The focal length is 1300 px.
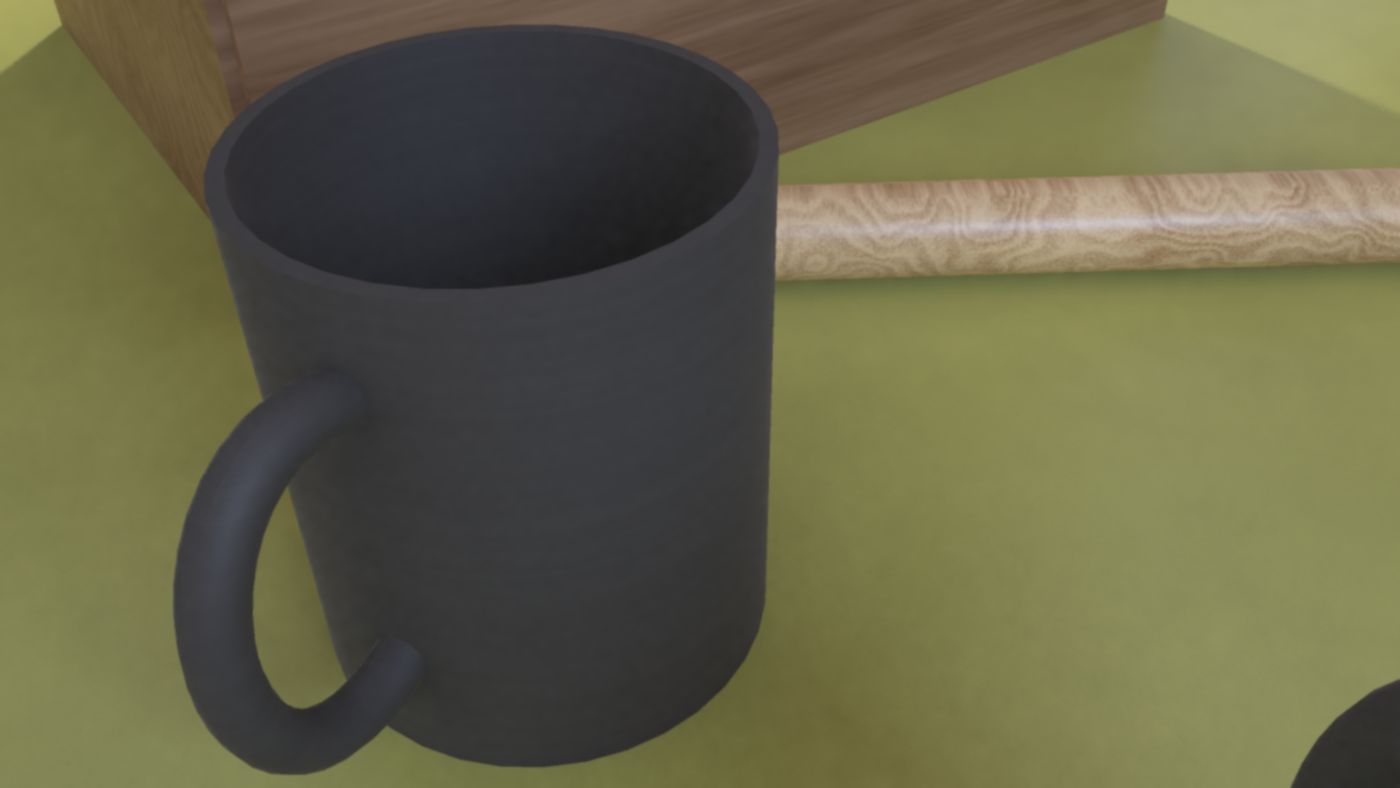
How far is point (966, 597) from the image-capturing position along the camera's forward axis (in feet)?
0.857

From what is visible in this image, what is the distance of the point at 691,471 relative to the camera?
202 mm

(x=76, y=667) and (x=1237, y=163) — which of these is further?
(x=1237, y=163)

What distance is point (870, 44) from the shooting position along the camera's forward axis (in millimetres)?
400

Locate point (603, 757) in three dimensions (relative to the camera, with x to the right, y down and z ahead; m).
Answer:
(-0.017, 0.065, 0.233)

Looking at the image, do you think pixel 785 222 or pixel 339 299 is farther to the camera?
pixel 785 222

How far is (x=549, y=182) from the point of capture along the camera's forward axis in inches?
9.94

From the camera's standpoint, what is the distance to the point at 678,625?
22.1 centimetres

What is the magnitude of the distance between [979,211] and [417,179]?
0.152 m

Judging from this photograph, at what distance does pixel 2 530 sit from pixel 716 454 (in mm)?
170

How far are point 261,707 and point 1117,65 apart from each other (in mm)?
372

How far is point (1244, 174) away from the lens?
34.0cm

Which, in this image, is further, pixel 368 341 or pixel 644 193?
pixel 644 193

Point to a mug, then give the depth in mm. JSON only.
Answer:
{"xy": [497, 426], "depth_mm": 181}

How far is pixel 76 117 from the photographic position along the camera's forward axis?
0.427m

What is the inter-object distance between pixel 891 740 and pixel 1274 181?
0.193 m

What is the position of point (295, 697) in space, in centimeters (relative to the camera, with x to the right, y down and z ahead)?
(-7.6, 5.7, 24.4)

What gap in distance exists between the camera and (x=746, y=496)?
22.2 cm
